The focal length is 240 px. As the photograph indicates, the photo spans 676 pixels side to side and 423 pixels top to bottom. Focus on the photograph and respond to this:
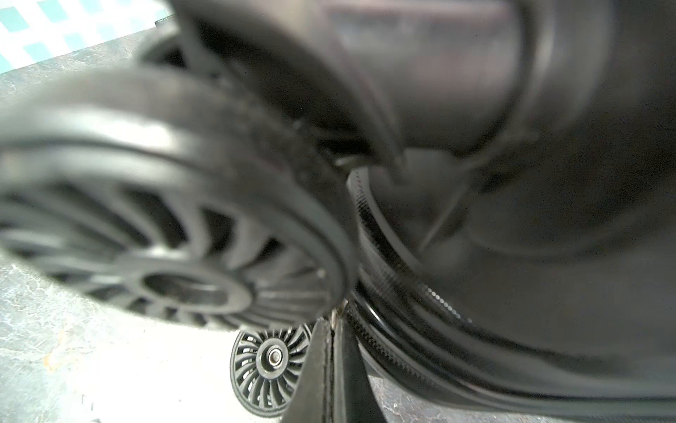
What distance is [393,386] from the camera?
169 millimetres

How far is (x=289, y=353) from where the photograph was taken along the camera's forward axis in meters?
0.18

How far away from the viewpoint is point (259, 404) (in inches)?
6.37

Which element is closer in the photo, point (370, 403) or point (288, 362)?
point (370, 403)

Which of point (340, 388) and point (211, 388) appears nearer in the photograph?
point (340, 388)

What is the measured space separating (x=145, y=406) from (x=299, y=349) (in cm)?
10.6

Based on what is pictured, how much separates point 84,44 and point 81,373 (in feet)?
1.93

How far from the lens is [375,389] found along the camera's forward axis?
169 mm

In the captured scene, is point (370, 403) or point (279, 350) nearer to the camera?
point (370, 403)

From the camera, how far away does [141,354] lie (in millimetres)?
175

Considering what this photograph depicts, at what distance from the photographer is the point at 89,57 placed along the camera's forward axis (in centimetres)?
41.9

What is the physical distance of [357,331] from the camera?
0.11 m

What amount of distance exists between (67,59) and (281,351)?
593mm

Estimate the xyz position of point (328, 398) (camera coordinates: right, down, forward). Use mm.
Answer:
(-1, 48, 64)

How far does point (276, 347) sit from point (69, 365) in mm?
147

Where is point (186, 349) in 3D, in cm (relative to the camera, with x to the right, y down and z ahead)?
(-11.1, 10.0, 17.8)

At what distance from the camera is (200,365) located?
17.3cm
